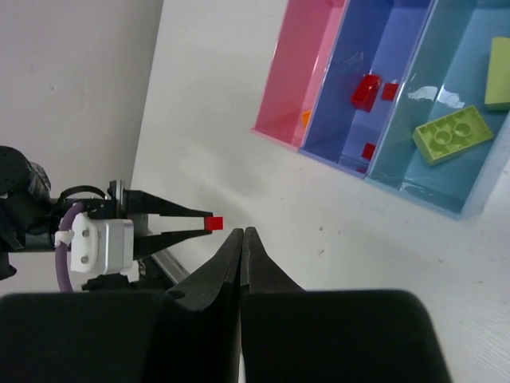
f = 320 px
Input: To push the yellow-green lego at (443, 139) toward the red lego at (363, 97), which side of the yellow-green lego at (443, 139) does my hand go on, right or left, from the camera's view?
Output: Right
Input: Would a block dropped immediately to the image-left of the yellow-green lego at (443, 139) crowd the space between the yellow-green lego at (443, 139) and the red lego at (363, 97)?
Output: Yes
